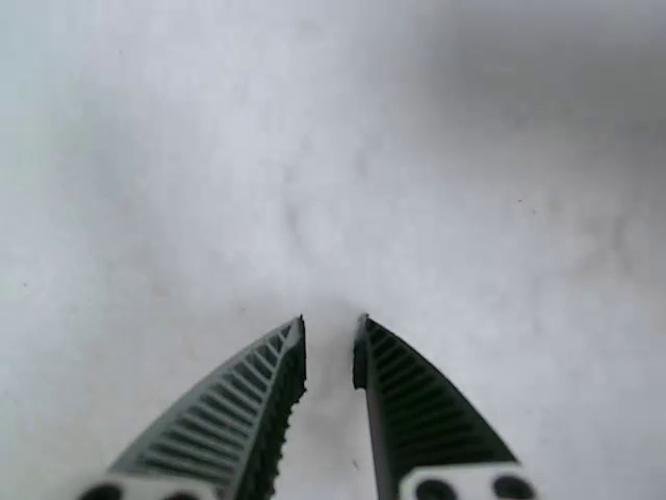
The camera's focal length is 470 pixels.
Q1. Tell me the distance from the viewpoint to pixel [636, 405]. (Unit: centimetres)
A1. That's 12 cm.

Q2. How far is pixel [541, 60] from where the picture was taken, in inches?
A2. Pixel [541, 60] sits about 5 in away.

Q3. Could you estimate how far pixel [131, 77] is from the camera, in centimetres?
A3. It's about 15 cm away.

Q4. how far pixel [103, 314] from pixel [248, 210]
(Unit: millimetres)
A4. Just about 61 mm.

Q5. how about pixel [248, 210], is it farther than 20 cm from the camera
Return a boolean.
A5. False

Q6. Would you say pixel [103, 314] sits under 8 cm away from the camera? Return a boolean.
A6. False

